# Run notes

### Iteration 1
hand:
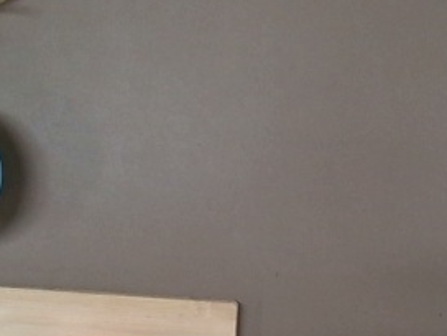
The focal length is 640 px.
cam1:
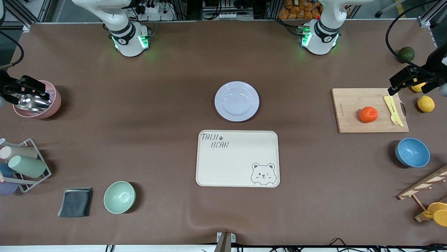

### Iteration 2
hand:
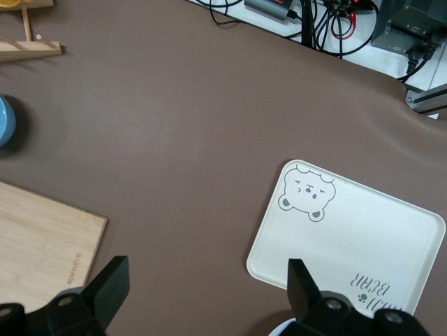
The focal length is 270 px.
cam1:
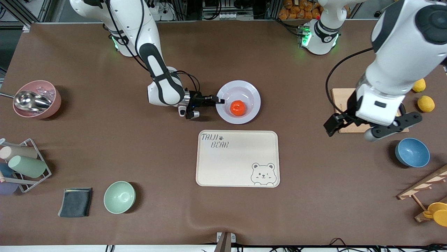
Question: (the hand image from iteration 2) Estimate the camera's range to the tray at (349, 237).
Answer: 57.9 centimeters

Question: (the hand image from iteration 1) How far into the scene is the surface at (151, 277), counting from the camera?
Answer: 63.5 centimeters

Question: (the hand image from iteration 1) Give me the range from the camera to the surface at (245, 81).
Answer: 63.2 centimeters

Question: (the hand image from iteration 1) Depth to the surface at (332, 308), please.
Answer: 61.3 centimeters

